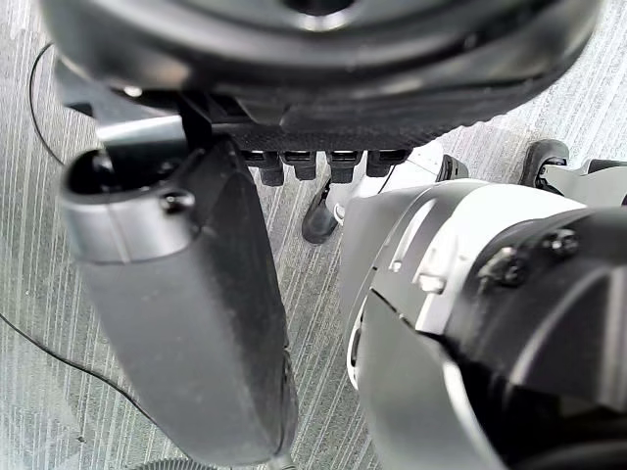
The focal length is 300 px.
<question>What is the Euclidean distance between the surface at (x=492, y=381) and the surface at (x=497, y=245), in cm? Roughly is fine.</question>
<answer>5 centimetres</answer>
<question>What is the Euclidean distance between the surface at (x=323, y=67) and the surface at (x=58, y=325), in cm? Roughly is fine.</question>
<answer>95 centimetres</answer>
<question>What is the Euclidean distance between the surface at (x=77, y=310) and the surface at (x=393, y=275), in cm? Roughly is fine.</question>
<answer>84 centimetres</answer>
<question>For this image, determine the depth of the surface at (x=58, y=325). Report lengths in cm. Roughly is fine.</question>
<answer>72 centimetres</answer>
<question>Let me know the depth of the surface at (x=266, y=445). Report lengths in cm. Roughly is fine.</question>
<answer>6 centimetres</answer>
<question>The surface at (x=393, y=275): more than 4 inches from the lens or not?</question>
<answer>Yes</answer>
